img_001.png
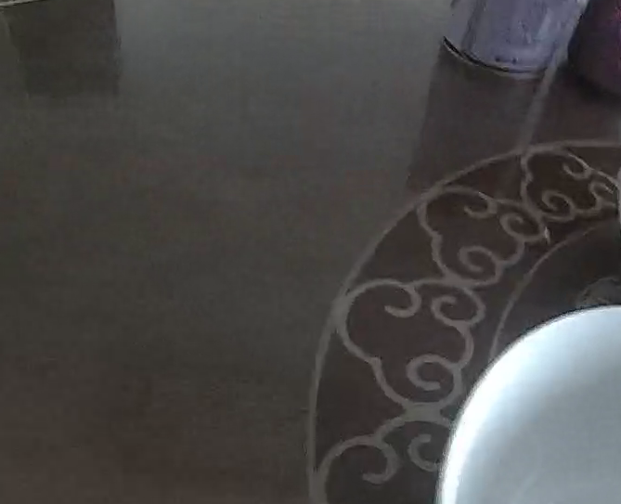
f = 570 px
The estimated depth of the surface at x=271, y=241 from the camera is 21 cm.
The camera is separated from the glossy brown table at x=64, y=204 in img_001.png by 23 cm.
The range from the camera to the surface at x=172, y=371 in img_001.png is 18 cm.
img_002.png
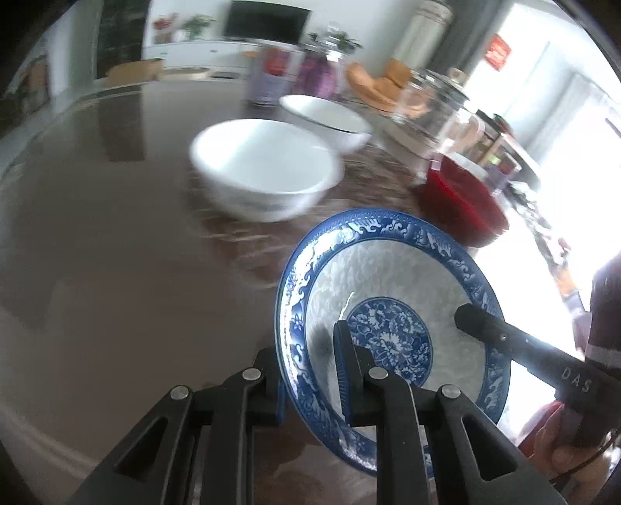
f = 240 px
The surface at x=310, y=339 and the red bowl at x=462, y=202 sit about 26 cm from each other.
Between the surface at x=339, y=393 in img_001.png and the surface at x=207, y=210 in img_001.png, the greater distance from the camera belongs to the surface at x=207, y=210 in img_001.png.
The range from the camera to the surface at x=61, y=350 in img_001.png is 18 cm.
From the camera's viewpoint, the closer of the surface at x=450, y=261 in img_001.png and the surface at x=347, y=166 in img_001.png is the surface at x=450, y=261 in img_001.png.
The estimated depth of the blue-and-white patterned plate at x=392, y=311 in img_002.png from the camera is 14 cm.
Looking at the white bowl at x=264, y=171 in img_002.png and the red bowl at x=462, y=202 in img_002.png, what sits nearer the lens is the white bowl.
